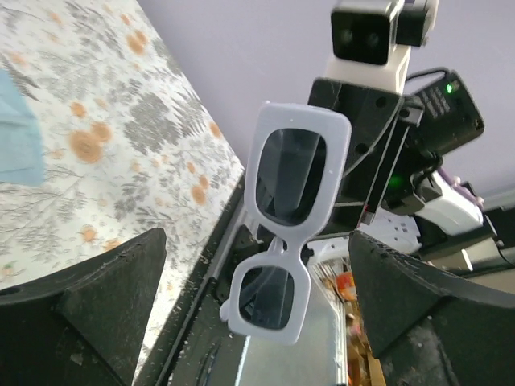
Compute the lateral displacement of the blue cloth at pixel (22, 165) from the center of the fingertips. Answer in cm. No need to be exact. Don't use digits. left: twenty-five centimetres
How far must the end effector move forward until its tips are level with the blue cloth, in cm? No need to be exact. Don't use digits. fifteen centimetres
